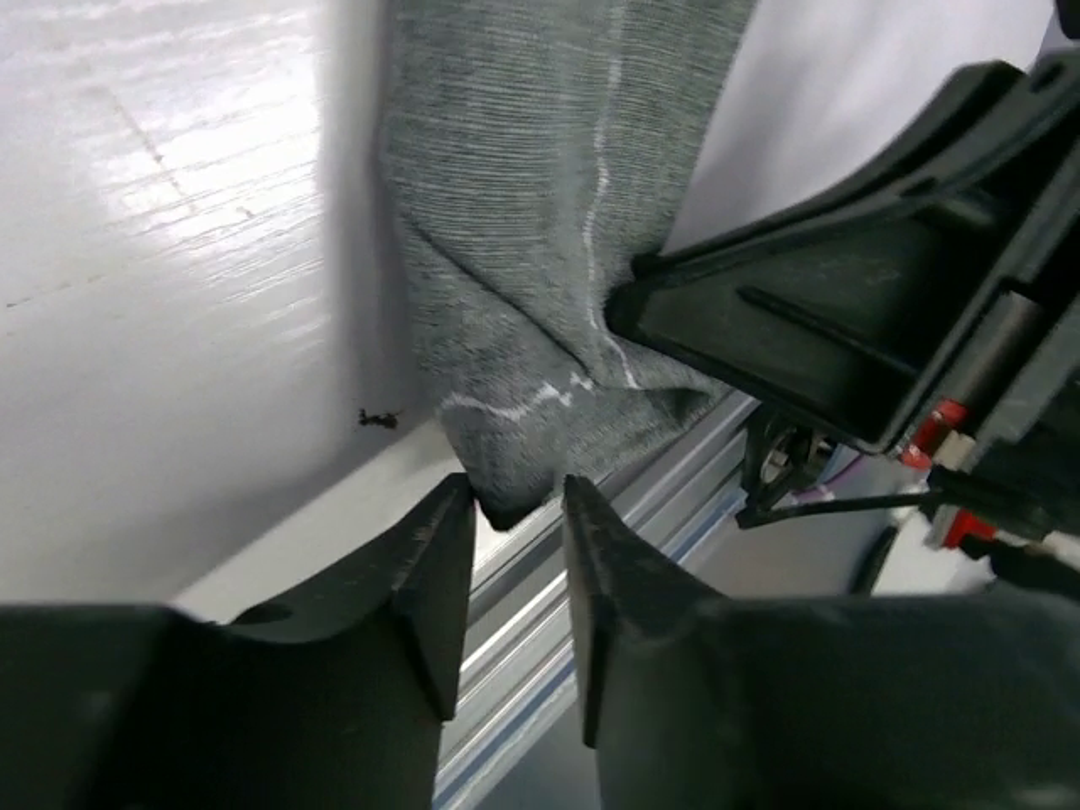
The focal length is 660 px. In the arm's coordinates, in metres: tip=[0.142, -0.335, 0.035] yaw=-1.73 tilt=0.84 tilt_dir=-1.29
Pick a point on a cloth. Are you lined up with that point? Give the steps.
Cloth: pixel (545, 122)
Where the gripper would land if lowered straight down: (518, 486)
Error right in the picture: about 0.017 m
Error up in the picture: about 0.074 m
Picture right, in the arm's axes = (cos(yaw), sin(yaw)) = (cos(-1.73), sin(-1.73)) = (-0.159, -0.987)
Picture up, in the arm's axes = (-sin(yaw), cos(yaw)) = (0.987, -0.159)
Move = error right * picture right + error up * picture up = 0.017 * (-0.159, -0.987) + 0.074 * (0.987, -0.159) = (0.070, -0.029) m
New position = tip + move = (0.142, -0.335) + (0.070, -0.029) = (0.212, -0.364) m
Distance to move = sqrt(0.070^2 + (-0.029)^2) = 0.076 m
Lined up (within 0.02 m)? 0.076 >= 0.02, so no
